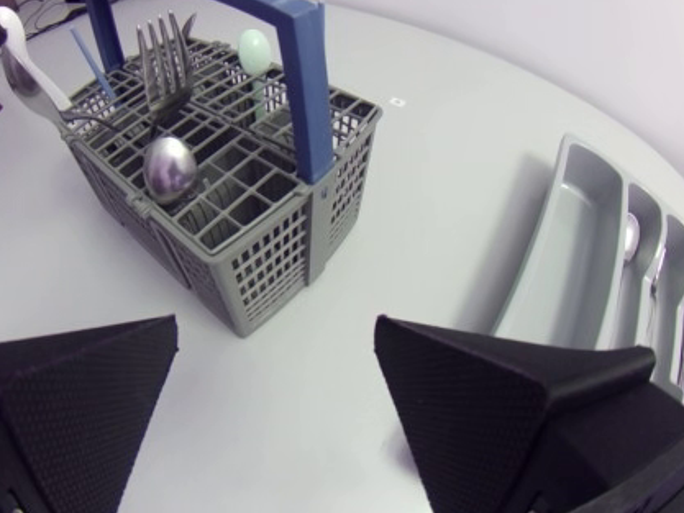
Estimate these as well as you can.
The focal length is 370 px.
point x=281, y=395 camera range: 0.243 meters
point x=432, y=443 z-depth: 0.079 meters
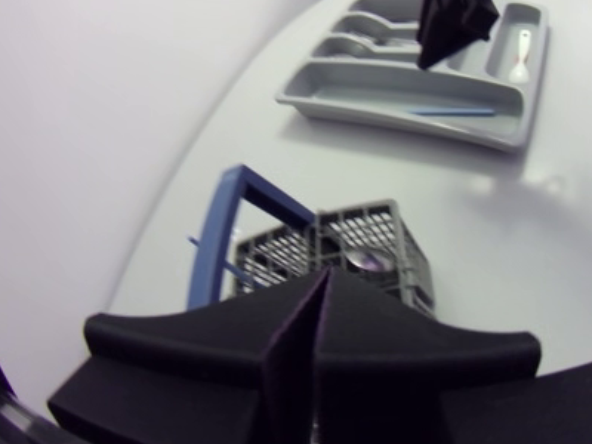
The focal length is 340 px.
point x=89, y=49 camera range: 0.476 meters
point x=142, y=80 z-depth: 0.578 meters
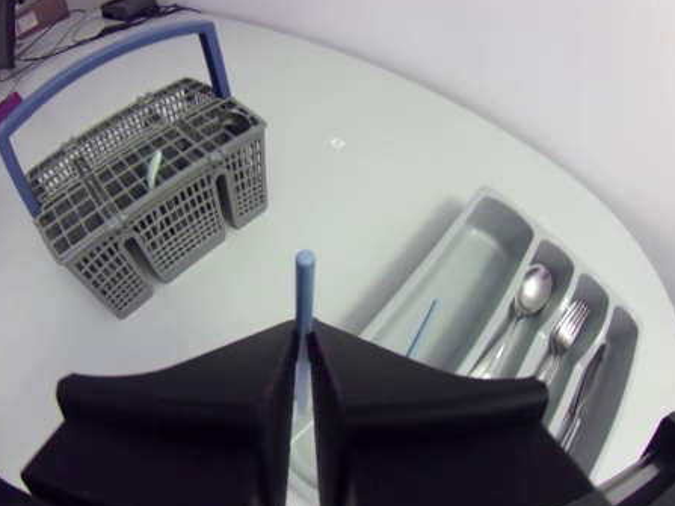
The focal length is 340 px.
the fork @ x=567, y=334 camera range: 0.328 meters
point x=570, y=420 z-depth: 0.276 meters
